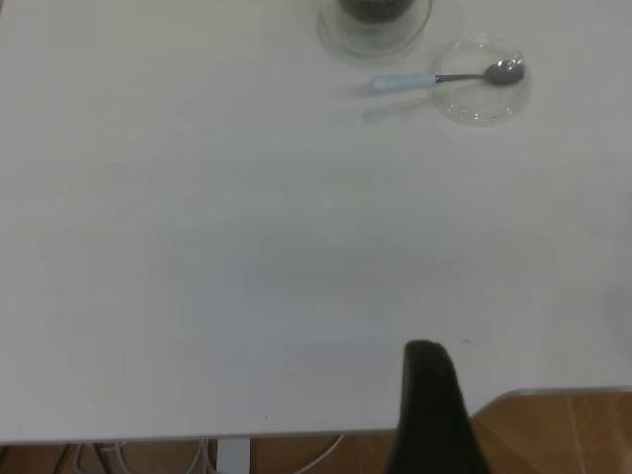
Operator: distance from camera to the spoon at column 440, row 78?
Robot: 57.1 centimeters
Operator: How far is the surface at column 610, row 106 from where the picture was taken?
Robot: 55.1 centimeters
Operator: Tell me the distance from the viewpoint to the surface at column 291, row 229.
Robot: 51.8 centimeters
